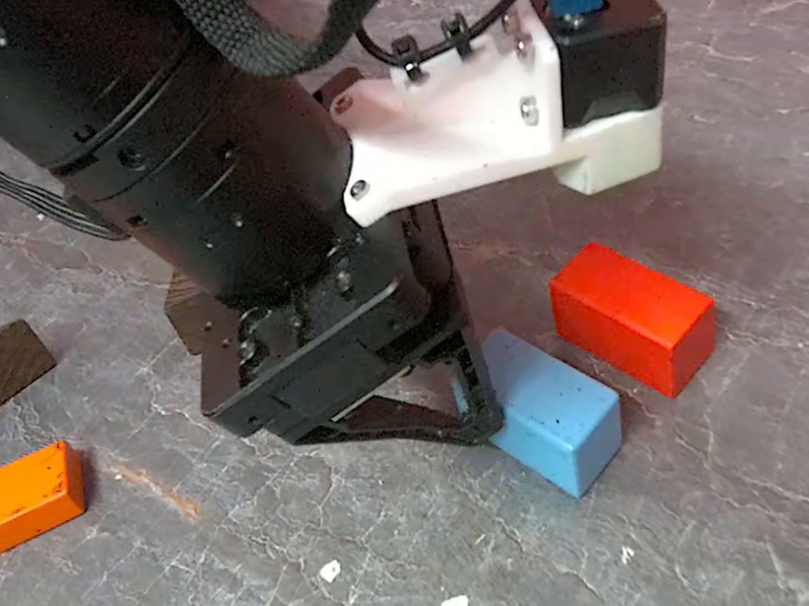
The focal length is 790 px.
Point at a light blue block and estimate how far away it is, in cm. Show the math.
Location: (561, 435)
Edges: (515, 457), (568, 365)
Size in the image = √((568 − 515)² + (457 − 365)²) = 106 px
Real size ≈ 3.6 cm
Depth = focal length × real size ÷ size in the image = 790 × 3.6 ÷ 106 = 26.8 cm
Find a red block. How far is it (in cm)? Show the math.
Location: (631, 313)
Edges: (607, 361), (656, 272)
Size in the image = √((656 − 607)² + (361 − 272)²) = 102 px
Real size ≈ 3.8 cm
Depth = focal length × real size ÷ size in the image = 790 × 3.8 ÷ 102 = 29.4 cm
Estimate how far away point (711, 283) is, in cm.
34.5
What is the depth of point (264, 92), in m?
0.19
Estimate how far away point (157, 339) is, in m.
0.37
